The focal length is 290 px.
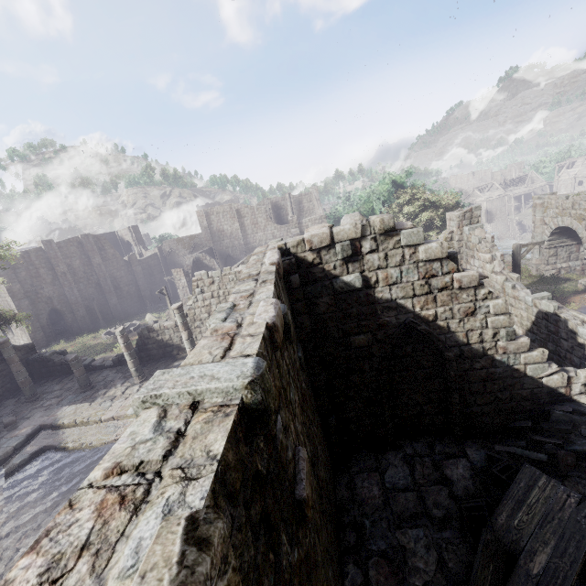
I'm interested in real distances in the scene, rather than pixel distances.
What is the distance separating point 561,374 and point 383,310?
5.38 metres

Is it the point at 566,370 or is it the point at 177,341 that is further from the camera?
the point at 177,341

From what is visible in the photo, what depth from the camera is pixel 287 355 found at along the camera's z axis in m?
4.06

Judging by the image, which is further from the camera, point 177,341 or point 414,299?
point 177,341

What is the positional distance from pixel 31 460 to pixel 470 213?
24.0m

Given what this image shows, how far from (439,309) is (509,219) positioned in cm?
8276

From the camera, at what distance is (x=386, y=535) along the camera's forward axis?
6957mm

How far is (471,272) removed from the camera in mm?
7242

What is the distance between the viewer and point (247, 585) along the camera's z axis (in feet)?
4.48

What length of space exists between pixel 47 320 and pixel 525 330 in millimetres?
45663

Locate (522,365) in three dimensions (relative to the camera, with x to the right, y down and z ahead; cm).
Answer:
(632, 201, 808)

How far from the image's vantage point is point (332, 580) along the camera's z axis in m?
4.57

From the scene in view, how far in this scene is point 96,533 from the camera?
1023 millimetres

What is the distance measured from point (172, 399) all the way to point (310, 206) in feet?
187

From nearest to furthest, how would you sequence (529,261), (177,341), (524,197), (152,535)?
(152,535) < (177,341) < (529,261) < (524,197)

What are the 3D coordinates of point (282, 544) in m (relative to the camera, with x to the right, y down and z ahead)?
(-0.07, 1.77, 2.07)

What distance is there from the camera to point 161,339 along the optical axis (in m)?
18.8

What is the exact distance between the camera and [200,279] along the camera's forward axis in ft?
57.9

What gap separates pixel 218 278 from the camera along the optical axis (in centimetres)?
1761

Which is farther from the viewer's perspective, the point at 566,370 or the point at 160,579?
the point at 566,370

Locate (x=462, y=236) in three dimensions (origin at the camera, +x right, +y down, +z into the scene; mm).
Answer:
(9347, -3099, 16125)

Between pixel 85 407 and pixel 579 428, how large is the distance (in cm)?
1931

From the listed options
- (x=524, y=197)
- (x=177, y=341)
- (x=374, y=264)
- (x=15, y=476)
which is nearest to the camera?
(x=374, y=264)
